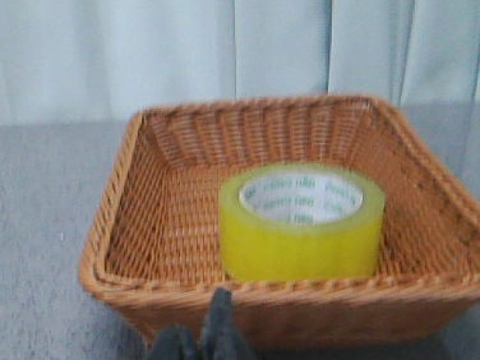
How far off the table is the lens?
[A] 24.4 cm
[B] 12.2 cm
[A] 24.4 cm
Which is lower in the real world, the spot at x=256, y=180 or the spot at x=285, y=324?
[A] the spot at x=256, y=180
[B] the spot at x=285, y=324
[B] the spot at x=285, y=324
